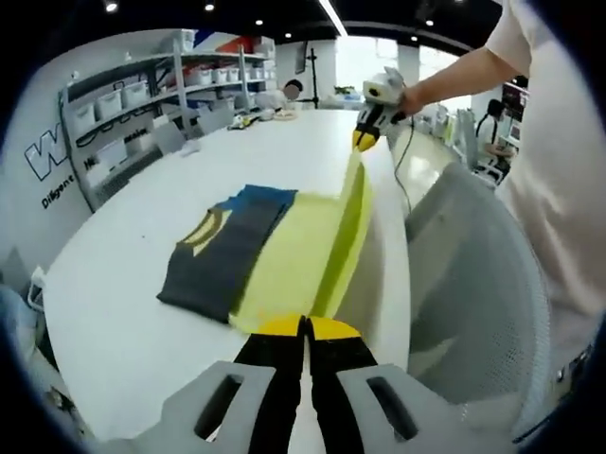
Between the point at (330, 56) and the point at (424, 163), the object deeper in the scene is the point at (330, 56).
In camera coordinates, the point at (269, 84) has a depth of 3929 mm.
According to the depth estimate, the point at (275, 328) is 86 mm from the camera.
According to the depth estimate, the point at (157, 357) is 184 mm from the camera.
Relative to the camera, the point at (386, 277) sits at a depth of 293 mm.
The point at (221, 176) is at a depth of 607 mm.
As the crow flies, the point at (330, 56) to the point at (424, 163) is 3997 mm.
